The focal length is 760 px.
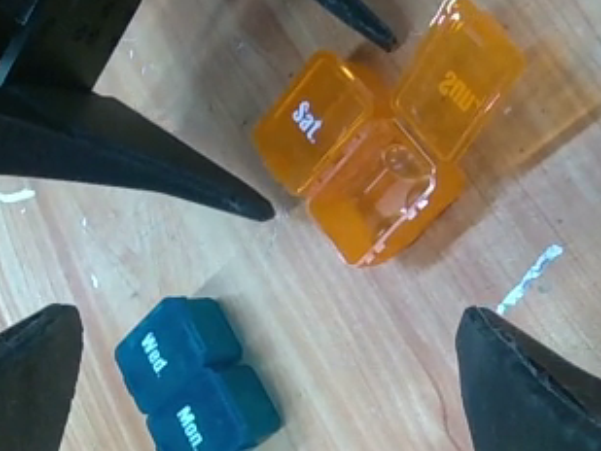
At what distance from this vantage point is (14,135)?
0.20 meters

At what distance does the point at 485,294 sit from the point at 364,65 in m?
0.08

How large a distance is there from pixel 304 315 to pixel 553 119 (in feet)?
0.34

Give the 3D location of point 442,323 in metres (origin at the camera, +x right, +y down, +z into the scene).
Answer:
(0.042, 0.029, 0.226)

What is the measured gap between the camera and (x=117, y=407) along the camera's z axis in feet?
1.02

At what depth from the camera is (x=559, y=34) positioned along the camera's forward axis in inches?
8.10

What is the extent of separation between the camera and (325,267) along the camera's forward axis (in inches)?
9.87

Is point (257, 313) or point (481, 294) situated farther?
point (257, 313)

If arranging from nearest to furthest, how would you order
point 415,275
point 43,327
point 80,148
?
point 43,327 → point 80,148 → point 415,275

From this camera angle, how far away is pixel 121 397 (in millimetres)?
310

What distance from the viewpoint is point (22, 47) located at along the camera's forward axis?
213 millimetres

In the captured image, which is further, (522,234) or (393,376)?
(393,376)

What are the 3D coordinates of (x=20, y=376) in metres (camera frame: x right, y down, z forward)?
(-0.044, 0.024, 0.118)

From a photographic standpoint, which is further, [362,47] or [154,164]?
[362,47]

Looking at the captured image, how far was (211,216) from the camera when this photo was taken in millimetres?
282

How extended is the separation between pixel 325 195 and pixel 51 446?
0.12 metres

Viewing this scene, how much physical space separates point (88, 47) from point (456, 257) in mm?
132

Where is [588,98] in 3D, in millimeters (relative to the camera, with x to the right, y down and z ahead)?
(77, -34, 201)

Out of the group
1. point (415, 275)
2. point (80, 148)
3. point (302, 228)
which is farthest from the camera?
point (302, 228)

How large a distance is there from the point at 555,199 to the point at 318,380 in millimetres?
98

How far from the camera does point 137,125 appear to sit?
238 millimetres

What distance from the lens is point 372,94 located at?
0.22 m

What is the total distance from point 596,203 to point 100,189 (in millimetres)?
202
